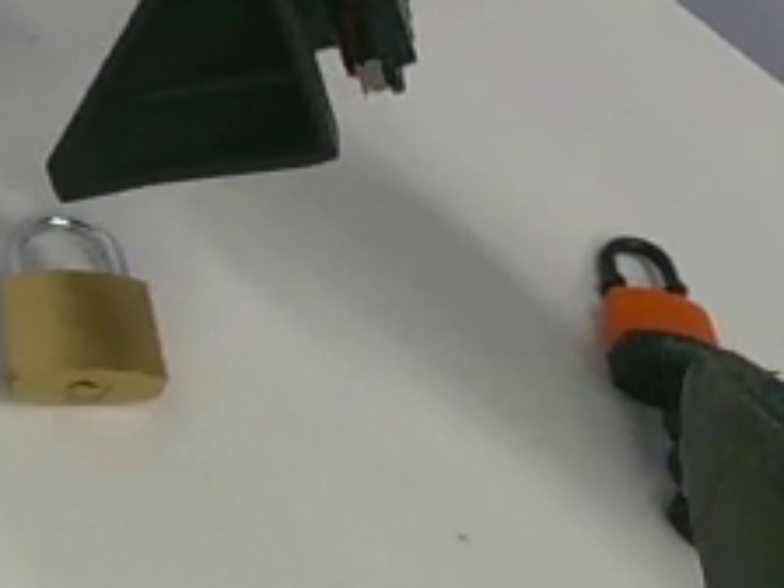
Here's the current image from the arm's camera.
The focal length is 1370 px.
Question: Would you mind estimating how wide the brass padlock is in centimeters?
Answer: 4.6 cm

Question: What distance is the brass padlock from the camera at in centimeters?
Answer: 41.0 cm

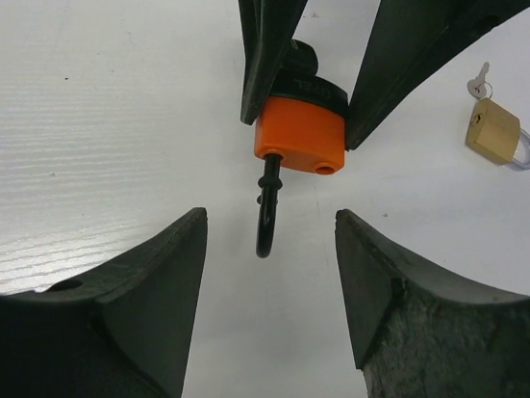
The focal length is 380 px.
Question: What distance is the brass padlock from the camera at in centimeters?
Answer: 32.1 cm

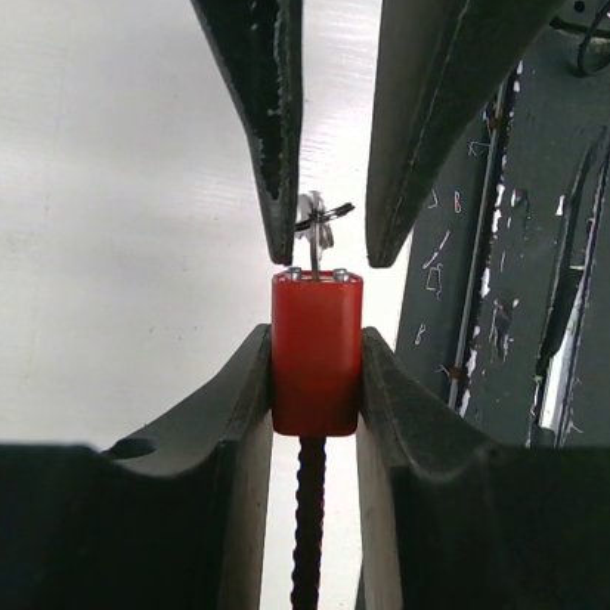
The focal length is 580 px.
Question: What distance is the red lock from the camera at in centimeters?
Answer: 11.0 cm

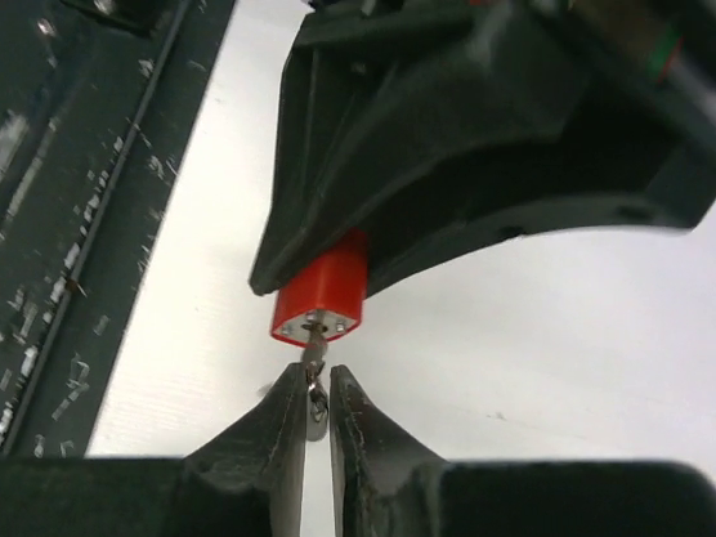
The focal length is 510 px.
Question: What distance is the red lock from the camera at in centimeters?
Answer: 14.4 cm

